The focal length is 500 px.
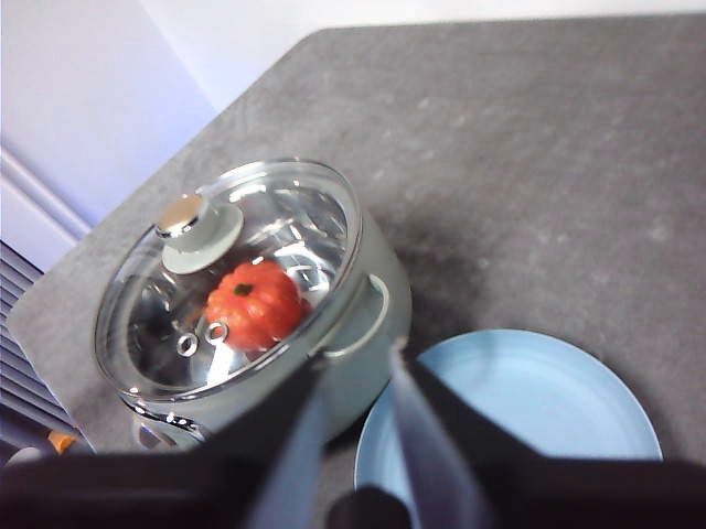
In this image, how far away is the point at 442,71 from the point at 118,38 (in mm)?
910

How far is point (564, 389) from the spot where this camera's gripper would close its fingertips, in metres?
0.278

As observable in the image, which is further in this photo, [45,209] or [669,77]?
[45,209]

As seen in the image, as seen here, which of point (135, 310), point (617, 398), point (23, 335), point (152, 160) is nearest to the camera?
point (617, 398)

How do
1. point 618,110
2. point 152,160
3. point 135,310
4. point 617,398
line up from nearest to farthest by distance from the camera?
point 617,398
point 135,310
point 618,110
point 152,160

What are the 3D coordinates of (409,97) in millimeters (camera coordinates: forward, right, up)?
(704, 68, 235)

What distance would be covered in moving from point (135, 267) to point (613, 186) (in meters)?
0.439

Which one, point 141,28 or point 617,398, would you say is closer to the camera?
point 617,398

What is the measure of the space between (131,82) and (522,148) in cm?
110.3

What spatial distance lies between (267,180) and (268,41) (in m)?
0.777

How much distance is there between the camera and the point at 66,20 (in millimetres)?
1139

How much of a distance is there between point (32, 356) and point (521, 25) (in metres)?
0.802

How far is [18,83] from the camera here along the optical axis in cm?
112.6

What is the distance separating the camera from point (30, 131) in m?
1.178

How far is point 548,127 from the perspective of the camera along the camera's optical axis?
1.803 feet

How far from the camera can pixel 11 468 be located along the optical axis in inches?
2.18

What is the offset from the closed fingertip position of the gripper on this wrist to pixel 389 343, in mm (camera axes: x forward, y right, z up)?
(245, 22, -35)

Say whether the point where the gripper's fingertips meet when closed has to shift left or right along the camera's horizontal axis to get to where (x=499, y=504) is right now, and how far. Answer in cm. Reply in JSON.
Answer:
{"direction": "right", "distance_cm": 1.8}

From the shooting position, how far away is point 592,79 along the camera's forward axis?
570 mm

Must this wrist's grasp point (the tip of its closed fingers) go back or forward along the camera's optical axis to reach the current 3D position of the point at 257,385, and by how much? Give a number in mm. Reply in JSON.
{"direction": "forward", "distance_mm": 193}

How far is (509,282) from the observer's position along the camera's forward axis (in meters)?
0.444

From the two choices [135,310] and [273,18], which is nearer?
[135,310]

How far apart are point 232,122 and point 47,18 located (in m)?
0.606

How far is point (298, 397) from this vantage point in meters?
0.098

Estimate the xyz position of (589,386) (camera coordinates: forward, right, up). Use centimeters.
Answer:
(34.9, 15.9, -8.6)

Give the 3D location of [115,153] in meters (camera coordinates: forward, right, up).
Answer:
(1.313, -0.647, 0.288)

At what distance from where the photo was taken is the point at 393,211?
0.566 metres
